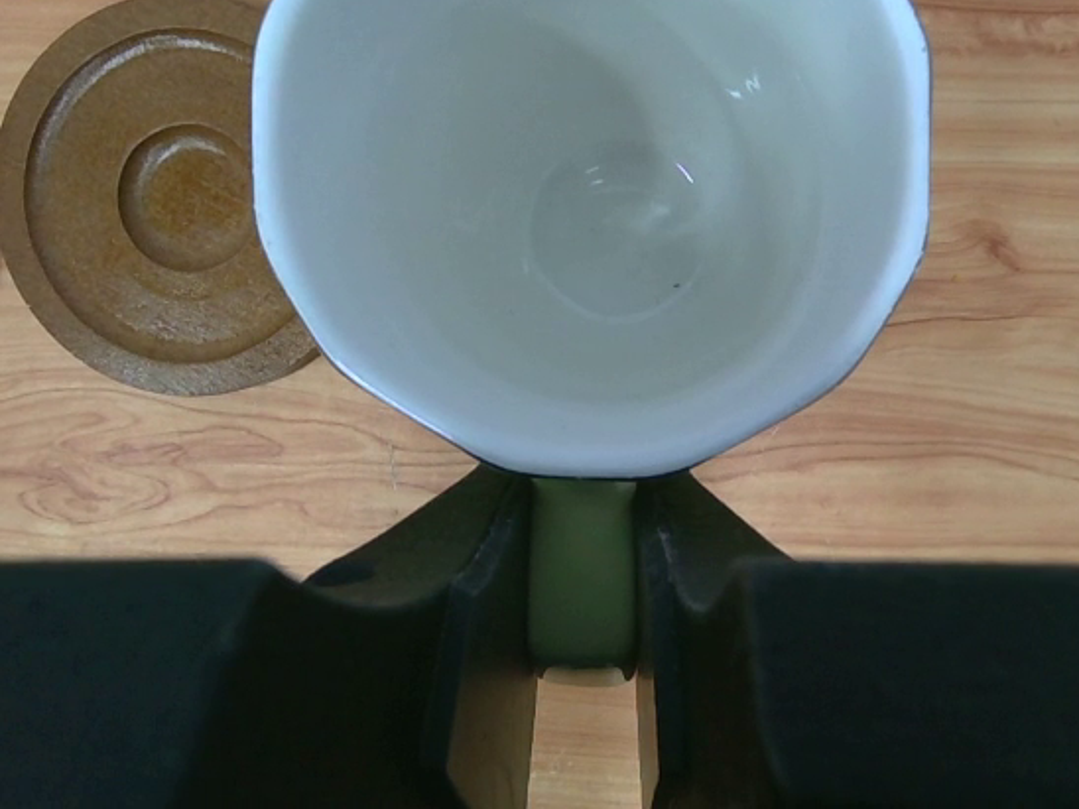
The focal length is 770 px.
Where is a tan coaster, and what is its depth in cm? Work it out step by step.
Position in the image: (128, 237)
Edges: (110, 6), (173, 393)
Apparent size = sqrt((173 - 110)^2 + (393 - 6)^2) = 392 px
Real size: about 10.7 cm
Distance = focal length * real size / apparent size = 770 * 10.7 / 392 = 21.0 cm
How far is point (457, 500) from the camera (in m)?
0.099
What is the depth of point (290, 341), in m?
0.209
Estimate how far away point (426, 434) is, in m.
0.221
